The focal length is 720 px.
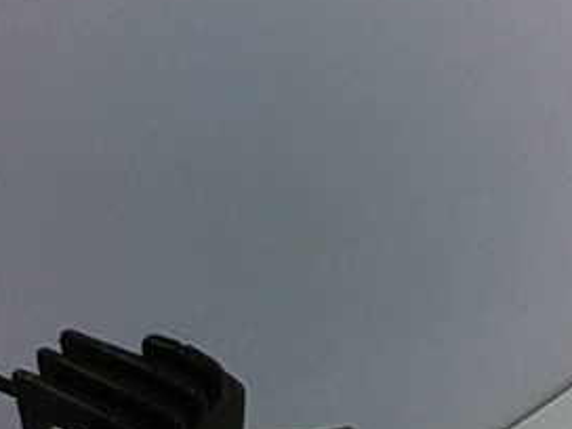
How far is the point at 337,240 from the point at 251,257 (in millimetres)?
61

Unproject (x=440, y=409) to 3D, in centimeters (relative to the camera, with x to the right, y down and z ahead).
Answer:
(12.3, 15.8, 56.1)

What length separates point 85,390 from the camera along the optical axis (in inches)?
3.58

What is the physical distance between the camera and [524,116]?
1.710ft

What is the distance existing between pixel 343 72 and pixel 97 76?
15.6cm

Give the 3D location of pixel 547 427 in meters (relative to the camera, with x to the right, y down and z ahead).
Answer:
(0.224, 0.187, 0.580)

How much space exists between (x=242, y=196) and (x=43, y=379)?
1.195 ft

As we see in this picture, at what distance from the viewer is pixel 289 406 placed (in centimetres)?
50.6

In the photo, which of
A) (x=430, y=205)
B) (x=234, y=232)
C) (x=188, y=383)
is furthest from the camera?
(x=430, y=205)

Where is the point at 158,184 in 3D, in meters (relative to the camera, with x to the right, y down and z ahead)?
(-0.077, -0.018, 0.433)

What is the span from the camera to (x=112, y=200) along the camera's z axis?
425mm

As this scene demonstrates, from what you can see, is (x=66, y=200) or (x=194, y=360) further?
(x=66, y=200)

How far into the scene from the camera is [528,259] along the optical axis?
55.8 cm

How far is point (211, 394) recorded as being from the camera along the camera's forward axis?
9.7 cm

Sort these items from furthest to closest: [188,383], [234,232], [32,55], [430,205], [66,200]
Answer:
[430,205]
[234,232]
[66,200]
[32,55]
[188,383]

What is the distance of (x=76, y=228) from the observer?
1.379ft

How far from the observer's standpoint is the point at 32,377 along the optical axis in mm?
91

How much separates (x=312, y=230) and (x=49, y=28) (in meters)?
0.212

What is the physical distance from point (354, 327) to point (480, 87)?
0.638ft

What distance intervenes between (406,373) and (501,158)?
178 mm

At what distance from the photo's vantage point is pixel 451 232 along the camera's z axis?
0.521 m

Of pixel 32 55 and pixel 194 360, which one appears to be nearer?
pixel 194 360

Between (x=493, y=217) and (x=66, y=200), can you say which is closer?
(x=66, y=200)
